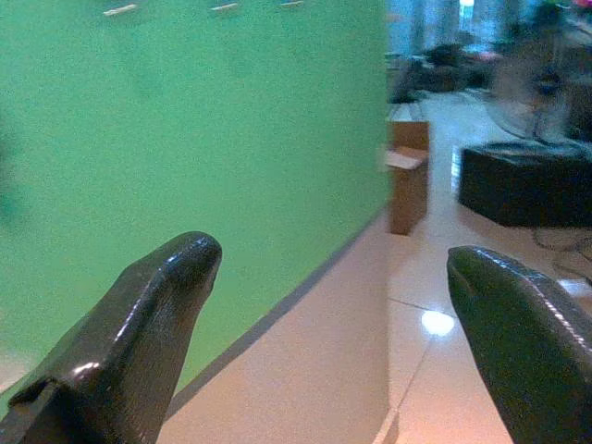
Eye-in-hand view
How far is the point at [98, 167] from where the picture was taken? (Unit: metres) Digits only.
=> 0.218
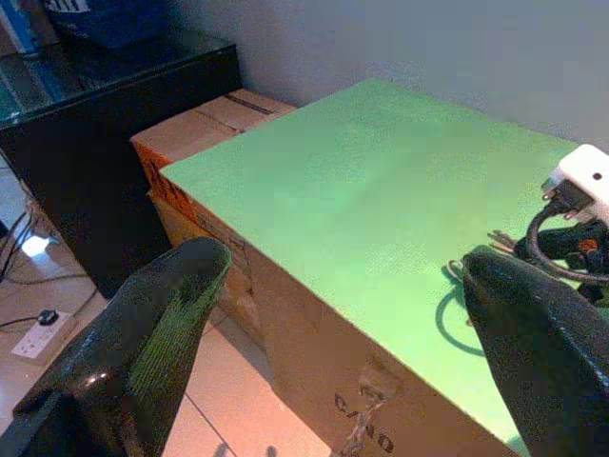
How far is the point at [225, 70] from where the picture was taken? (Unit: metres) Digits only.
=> 0.872
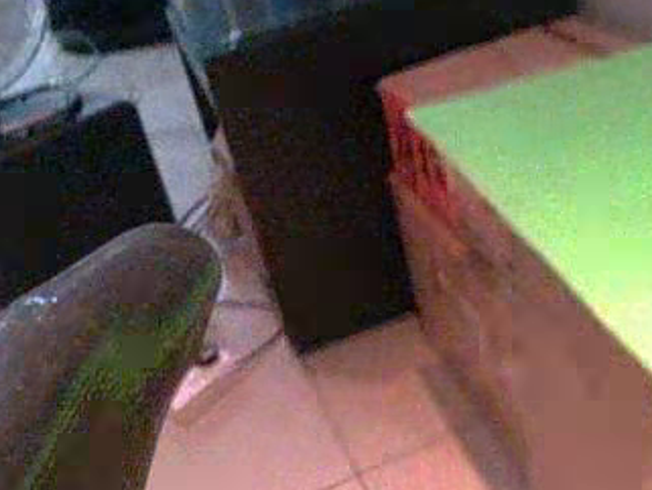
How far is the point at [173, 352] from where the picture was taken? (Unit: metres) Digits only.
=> 0.089
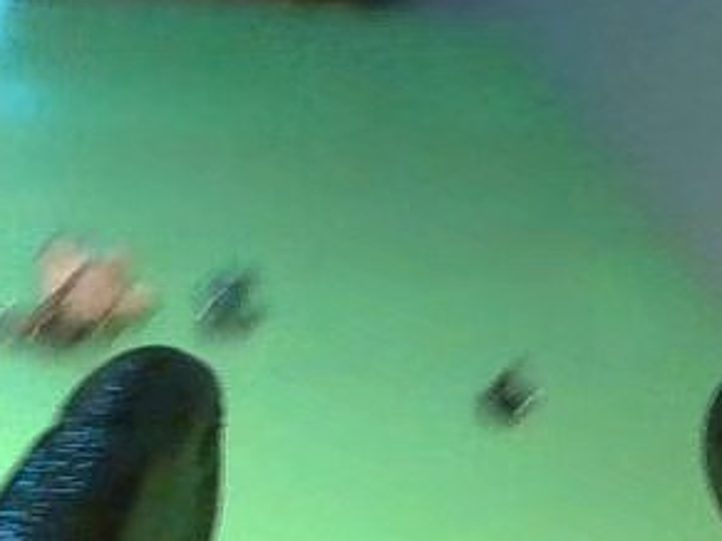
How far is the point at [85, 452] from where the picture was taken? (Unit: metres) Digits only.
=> 0.076
